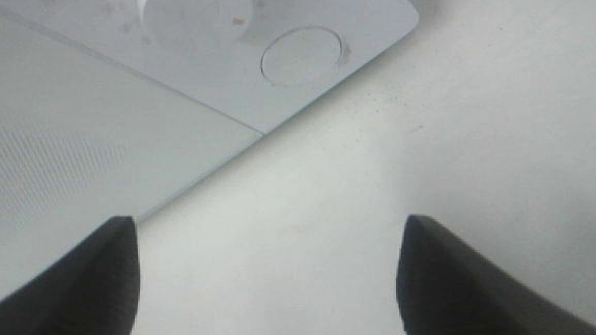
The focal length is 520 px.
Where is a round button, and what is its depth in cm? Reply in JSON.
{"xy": [301, 57], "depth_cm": 21.8}
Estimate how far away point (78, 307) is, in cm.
8.9
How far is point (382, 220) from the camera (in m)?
0.216
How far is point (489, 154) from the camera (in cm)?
19.8
